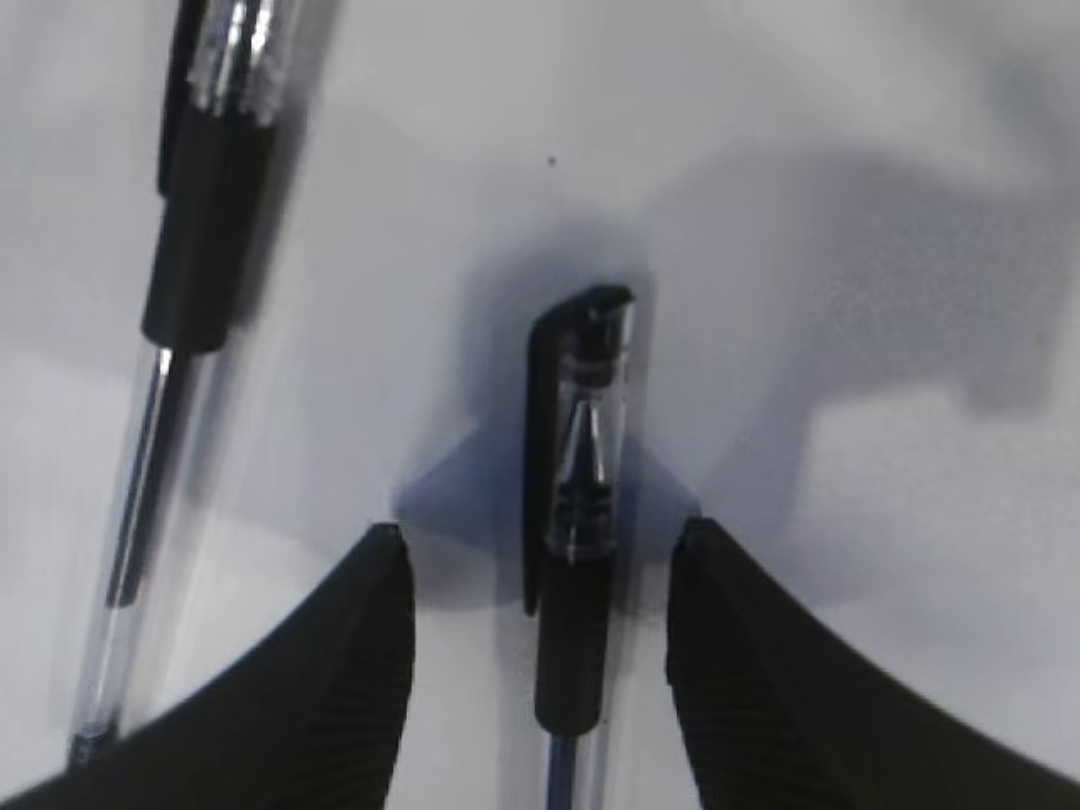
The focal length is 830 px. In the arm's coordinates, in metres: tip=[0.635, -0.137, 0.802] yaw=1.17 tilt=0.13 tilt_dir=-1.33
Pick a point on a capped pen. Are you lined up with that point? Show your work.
Capped pen: at (579, 507)
Going straight down, the gripper lands at: (535, 546)
Gap right in the image ≈ 0.006 m
Gap up in the image ≈ 0.012 m
Image right, in the arm's axes = (cos(yaw), sin(yaw)) = (cos(1.17), sin(1.17)) = (0.390, 0.921)
Image up, in the arm's axes = (-sin(yaw), cos(yaw)) = (-0.921, 0.390)
Move = gap right · image right + gap up · image up = 0.006 · (0.390, 0.921) + 0.012 · (-0.921, 0.390) = (-0.009, 0.010) m
New position = tip + move = (0.635, -0.137) + (-0.009, 0.010) = (0.626, -0.127) m
Distance to move = √((-0.009)² + 0.010²) = 0.013 m
Lined up (within 0.02 m)? 0.013 < 0.02, so yes
